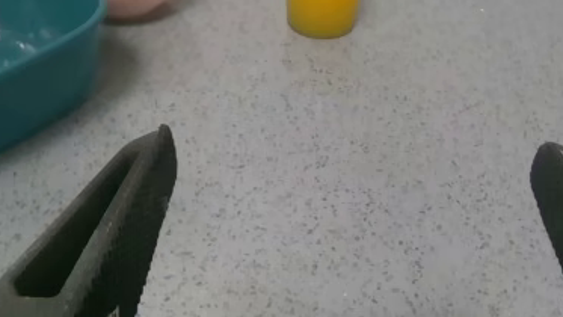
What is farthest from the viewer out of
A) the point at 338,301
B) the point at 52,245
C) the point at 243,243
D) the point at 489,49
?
the point at 489,49

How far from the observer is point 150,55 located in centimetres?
47.5

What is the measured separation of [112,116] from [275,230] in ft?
0.577

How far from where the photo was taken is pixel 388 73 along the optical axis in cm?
45.9

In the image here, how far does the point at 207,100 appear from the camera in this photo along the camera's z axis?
0.426m

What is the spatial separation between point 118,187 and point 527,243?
299 mm

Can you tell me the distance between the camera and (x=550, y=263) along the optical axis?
12.09 inches

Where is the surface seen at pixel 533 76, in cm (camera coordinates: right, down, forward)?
(24.4, -8.0, 46.1)

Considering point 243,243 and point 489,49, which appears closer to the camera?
point 243,243

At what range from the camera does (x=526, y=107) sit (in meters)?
0.425

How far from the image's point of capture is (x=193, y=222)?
331mm

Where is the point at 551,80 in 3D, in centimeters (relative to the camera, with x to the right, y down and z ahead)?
(26.0, -7.5, 45.5)

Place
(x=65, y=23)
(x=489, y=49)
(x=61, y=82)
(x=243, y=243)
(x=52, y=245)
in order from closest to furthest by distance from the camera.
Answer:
1. (x=52, y=245)
2. (x=243, y=243)
3. (x=61, y=82)
4. (x=65, y=23)
5. (x=489, y=49)

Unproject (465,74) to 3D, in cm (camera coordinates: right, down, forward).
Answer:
(17.7, -8.0, 46.1)

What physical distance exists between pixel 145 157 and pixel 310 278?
0.211 meters

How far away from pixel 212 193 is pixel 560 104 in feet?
1.050

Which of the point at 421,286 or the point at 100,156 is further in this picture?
the point at 100,156

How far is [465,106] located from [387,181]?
124mm

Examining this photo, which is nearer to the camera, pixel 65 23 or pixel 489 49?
pixel 65 23

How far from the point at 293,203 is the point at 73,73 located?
0.613 feet

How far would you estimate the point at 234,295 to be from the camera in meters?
0.292

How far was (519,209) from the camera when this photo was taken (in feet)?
1.116

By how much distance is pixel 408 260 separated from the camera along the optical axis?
1.014 feet
